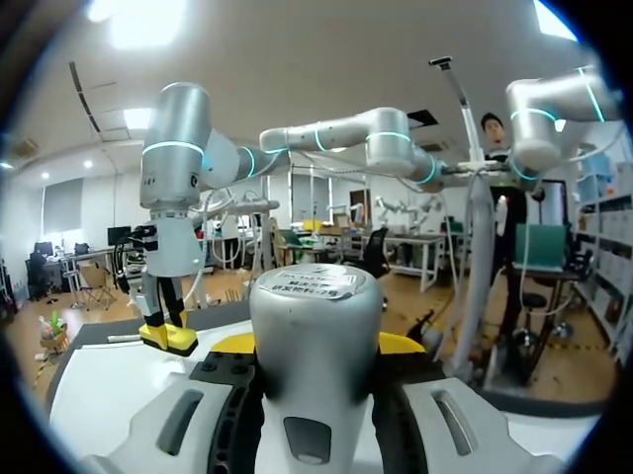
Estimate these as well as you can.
Input: Need to know how much deeper point (430, 200) is than point (394, 94). [m] Leave out the unit.
Output: 0.83
Input: What depth would a depth sensor at the camera report for point (216, 334)? [m] Leave out the unit.
Output: 0.39
Input: Give me the depth of point (269, 110). [m] Leave out the unit.
Output: 2.49
Input: dist point (394, 94) to point (244, 240)? [m] Leave out the unit.
Output: 3.65
Input: From point (216, 334), how far is point (269, 110)? [m] Leave out the unit.
Output: 3.03
Input: What's the range from the camera to point (244, 240)? [m] Leave out the unit.
Output: 4.01
Input: Could you estimate how far point (335, 110) is from the camera? [m] Leave out the unit.
Output: 2.58
Input: Measure how far point (430, 200) and point (335, 110) are from each other. [m] Leave out the unit.
Output: 1.97
